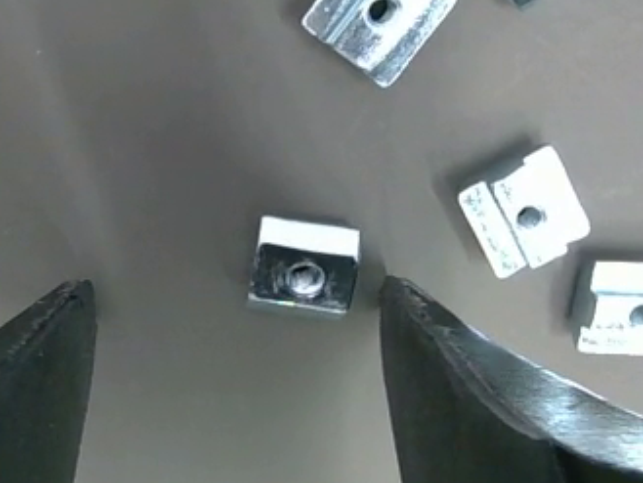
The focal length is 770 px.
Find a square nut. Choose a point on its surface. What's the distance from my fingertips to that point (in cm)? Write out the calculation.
Where the fingertips would meet: at (235, 299), depth ~ 14.9 cm
Square nut: at (305, 268), depth ~ 14.5 cm
Forward = object depth - fingertip depth = 14.5 - 14.9 = -0.4 cm
Right of the fingertips ~ 1.3 cm
Down from the fingertips ~ -0.6 cm
Straight-line distance = sqrt(forward**2 + right**2 + down**2) = sqrt((-0.4)**2 + 1.3**2 + (-0.6)**2) = 1.5 cm
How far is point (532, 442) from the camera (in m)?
0.07
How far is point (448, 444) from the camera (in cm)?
9.8
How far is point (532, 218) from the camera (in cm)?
14.2
